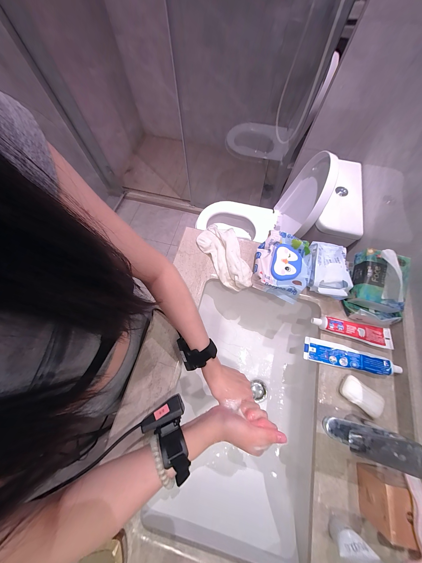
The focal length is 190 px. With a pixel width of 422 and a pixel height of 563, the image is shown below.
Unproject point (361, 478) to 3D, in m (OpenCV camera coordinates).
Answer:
(0.282, 0.370, 0.353)

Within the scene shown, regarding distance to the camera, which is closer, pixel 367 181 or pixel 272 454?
pixel 272 454

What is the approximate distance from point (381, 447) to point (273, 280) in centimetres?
32.0

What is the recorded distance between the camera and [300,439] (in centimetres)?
48.4

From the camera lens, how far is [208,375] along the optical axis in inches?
13.46

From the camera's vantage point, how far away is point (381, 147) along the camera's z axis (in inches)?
27.82

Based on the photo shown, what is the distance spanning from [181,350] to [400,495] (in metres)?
0.433

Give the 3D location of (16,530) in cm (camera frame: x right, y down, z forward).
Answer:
(-20.0, 25.6, 19.4)

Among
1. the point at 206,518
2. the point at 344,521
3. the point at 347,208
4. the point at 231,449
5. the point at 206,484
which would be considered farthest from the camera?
the point at 347,208

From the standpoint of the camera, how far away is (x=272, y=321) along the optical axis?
1.990 ft

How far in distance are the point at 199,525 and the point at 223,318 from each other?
447mm

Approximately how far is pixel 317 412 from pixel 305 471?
6.25 inches

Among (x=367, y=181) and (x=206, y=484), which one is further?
(x=367, y=181)

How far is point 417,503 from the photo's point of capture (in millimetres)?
300

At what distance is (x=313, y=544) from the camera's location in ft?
1.104

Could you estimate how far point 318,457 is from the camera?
377 millimetres

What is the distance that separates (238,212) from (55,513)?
50.52 inches

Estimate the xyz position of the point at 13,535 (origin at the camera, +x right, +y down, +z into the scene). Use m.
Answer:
(-0.200, 0.257, 0.190)

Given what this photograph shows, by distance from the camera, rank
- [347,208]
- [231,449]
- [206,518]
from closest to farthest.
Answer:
[206,518], [231,449], [347,208]

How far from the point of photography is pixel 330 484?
363 mm

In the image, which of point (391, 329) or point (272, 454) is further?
point (272, 454)

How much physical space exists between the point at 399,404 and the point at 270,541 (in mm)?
390

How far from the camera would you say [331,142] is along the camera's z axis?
3.063 feet
